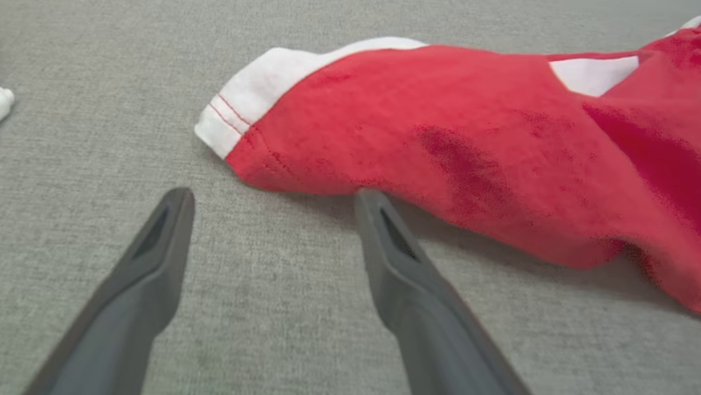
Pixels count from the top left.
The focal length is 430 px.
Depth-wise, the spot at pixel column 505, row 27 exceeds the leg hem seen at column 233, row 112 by 11.8 centimetres.
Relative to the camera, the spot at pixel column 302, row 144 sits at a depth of 14.5 centimetres.
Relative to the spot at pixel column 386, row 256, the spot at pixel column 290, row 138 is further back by 6.3 centimetres.
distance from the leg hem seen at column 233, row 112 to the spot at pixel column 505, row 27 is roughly 19.7 centimetres
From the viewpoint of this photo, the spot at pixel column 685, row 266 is 14.2 centimetres away.
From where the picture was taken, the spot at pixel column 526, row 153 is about 13.0 centimetres away.
